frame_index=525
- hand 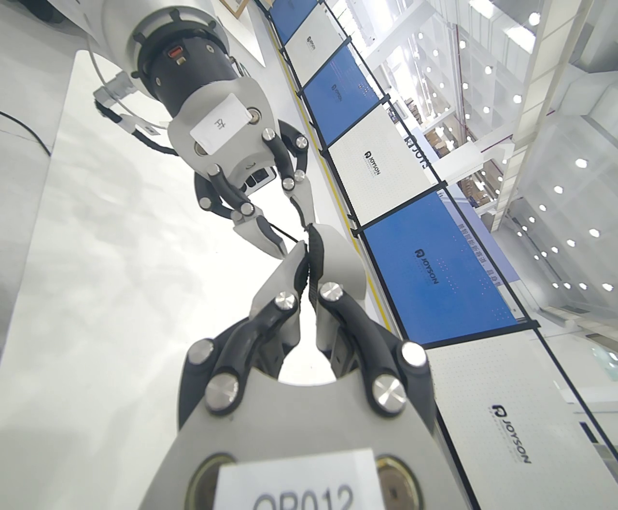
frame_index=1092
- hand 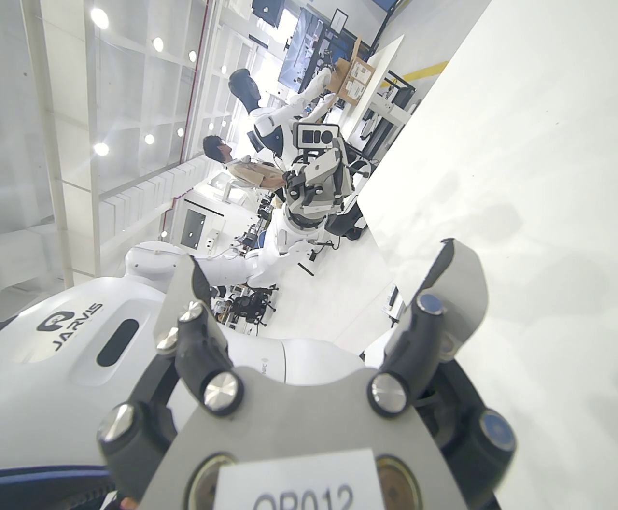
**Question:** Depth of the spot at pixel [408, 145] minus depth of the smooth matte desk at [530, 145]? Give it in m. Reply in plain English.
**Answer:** 0.26 meters.

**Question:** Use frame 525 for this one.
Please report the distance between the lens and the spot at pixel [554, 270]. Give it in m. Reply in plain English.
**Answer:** I'd estimate 5.73 meters.

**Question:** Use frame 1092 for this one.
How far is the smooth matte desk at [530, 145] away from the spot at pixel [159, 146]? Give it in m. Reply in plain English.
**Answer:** Somewhere around 6.10 meters.

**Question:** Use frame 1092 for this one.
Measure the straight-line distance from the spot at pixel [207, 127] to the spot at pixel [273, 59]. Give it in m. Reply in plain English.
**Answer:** Estimated: 2.25 meters.

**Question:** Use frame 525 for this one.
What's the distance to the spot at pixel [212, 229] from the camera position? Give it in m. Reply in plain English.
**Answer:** It's about 0.38 meters away.

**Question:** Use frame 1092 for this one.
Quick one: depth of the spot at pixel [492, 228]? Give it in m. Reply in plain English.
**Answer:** Roughly 0.26 meters from the viewpoint.

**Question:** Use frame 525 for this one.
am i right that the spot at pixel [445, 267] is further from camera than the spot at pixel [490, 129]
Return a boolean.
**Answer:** False

